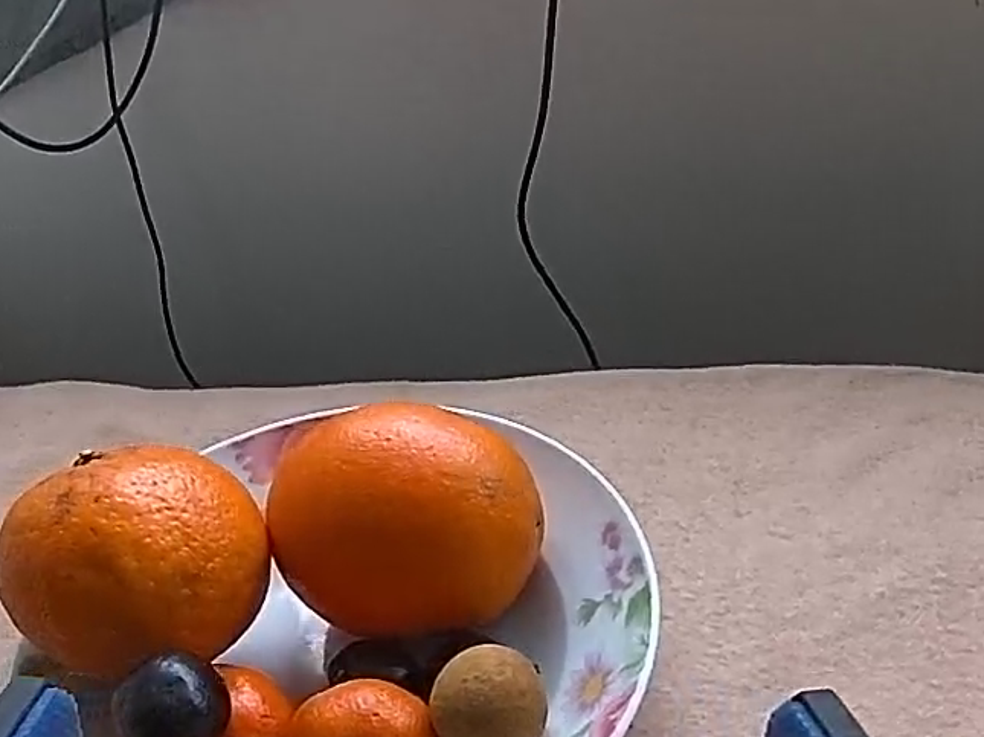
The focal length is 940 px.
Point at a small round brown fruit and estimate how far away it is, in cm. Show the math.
Position in the image: (488, 690)
Edge pixels: (430, 704), (546, 704)
Size in the image = 546 - 430 = 116 px
Physical size ≈ 2.5 cm
Distance = focal length · physical size / size in the image = 940 · 2.5 / 116 = 20.3 cm
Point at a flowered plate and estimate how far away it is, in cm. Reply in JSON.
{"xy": [591, 615], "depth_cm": 23.2}
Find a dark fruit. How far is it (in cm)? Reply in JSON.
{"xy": [176, 704], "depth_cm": 19.0}
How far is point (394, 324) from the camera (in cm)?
51.2
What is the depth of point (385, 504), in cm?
22.5
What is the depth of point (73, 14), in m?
0.447
